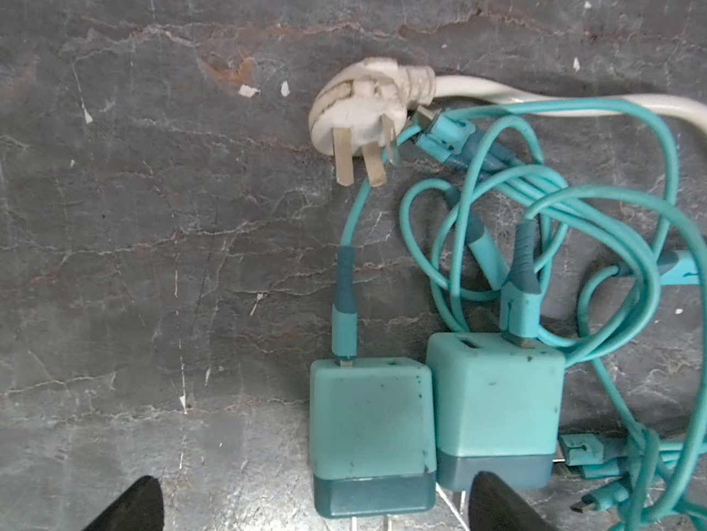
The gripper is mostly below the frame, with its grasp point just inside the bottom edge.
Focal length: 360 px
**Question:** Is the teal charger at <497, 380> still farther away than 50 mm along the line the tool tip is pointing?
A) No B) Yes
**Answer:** A

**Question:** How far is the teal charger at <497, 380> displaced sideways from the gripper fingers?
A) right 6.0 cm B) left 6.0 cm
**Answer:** A

